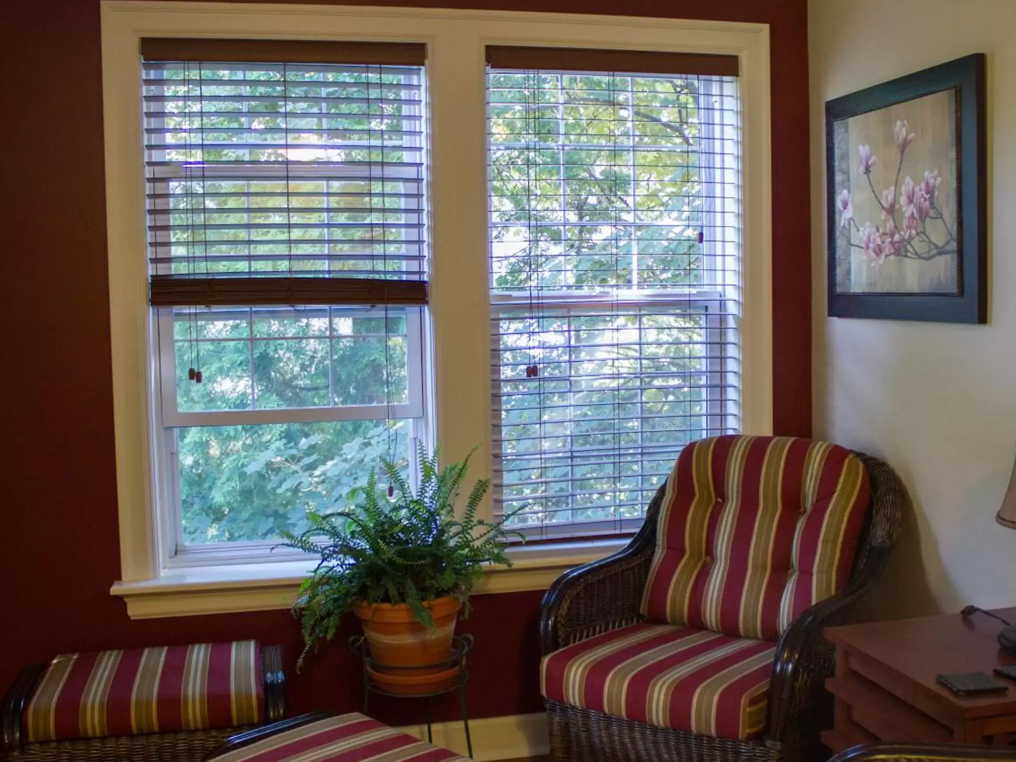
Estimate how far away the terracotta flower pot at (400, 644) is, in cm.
288.9
